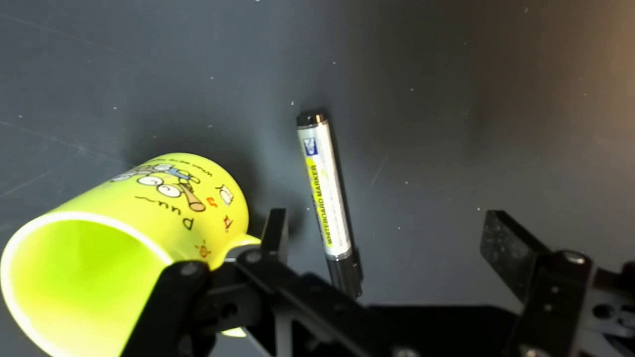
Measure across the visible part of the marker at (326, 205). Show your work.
True size: about 2.0 cm
Edge pixels: (314, 208), (346, 201)
Size in pixels = sqrt((346 - 314)^2 + (208 - 201)^2) = 33 px
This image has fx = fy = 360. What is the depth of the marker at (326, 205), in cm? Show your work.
Depth = focal length * true size / size in pixels = 360 * 2.0 / 33 = 21.8 cm
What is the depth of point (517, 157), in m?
0.218
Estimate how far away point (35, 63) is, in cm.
22.1
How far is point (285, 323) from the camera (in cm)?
9.6
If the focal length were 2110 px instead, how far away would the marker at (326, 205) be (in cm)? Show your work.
Depth = focal length * true size / size in pixels = 2110 * 2.0 / 33 = 127.9 cm
